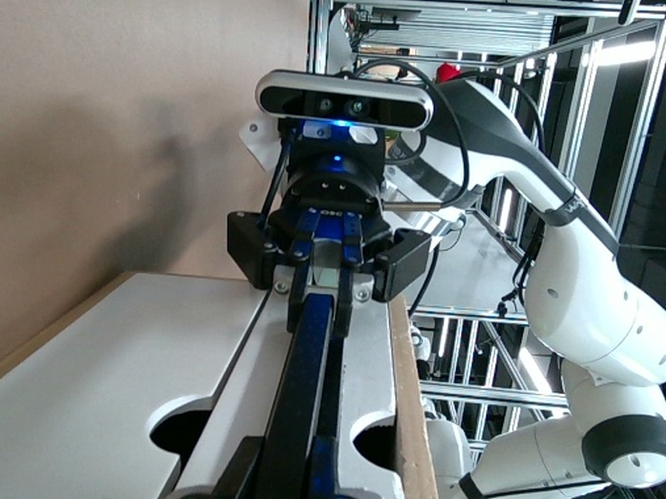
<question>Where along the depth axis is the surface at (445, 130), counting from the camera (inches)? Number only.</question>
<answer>18.3</answer>
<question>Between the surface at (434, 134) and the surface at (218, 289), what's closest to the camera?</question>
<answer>surface at (218, 289)</answer>
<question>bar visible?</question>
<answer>yep</answer>
